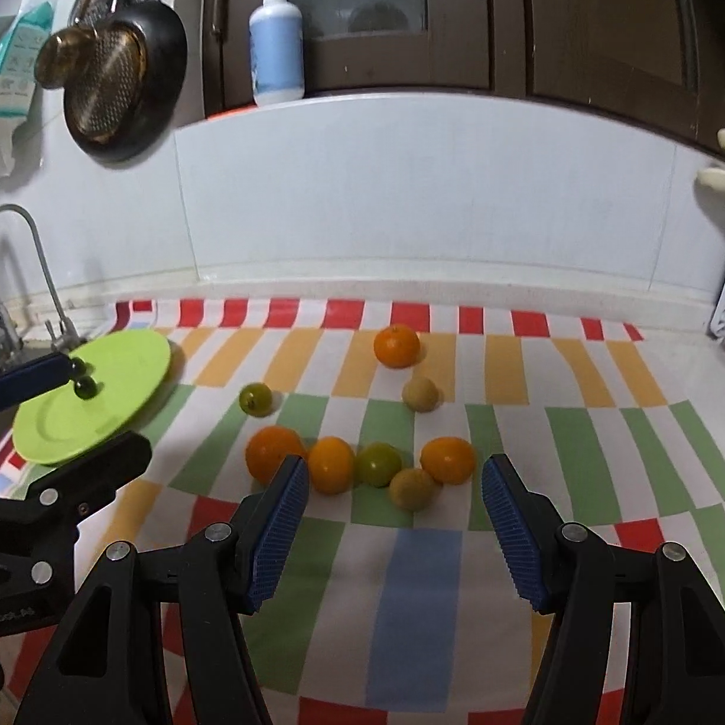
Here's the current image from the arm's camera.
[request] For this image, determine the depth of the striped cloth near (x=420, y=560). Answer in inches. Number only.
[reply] 7.3
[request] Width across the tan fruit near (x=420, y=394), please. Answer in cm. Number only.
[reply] 3.0
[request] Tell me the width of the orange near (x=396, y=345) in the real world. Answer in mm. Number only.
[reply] 45
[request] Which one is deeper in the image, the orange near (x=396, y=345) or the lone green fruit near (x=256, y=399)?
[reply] orange
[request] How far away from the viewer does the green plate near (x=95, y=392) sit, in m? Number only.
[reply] 0.292
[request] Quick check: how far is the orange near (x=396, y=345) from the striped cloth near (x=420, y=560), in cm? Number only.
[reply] 18.6
